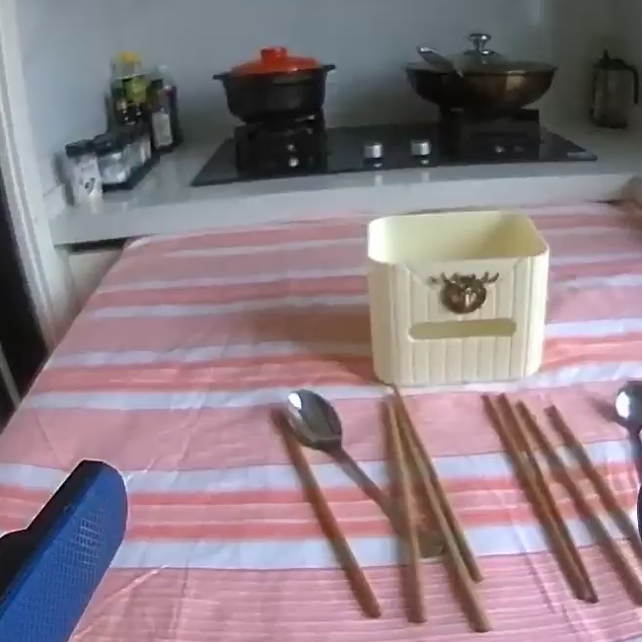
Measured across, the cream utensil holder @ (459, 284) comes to 16 centimetres.
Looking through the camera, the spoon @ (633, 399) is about 49 centimetres away.
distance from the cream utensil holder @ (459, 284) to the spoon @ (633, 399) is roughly 18 centimetres
